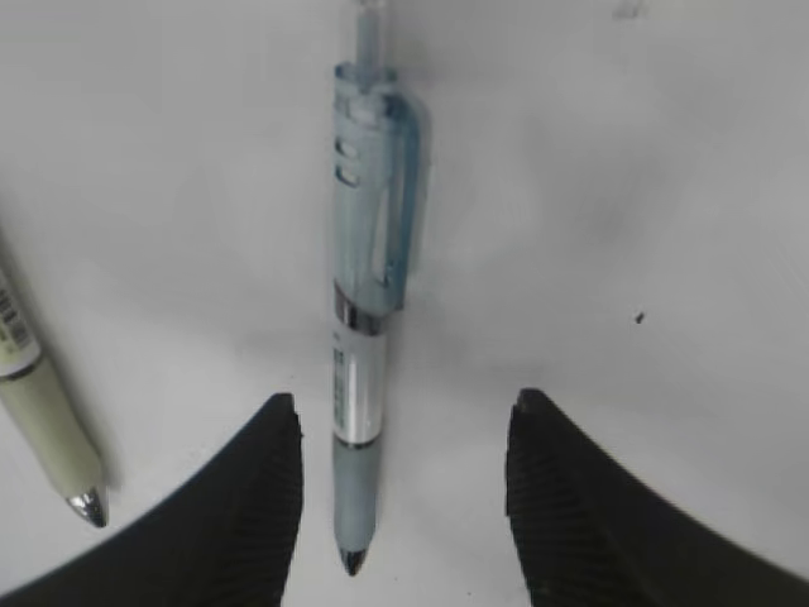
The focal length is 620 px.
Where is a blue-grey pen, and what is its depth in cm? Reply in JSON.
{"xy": [374, 119], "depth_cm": 10.9}
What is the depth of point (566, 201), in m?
0.12
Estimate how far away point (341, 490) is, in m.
0.16
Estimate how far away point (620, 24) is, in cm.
10.6
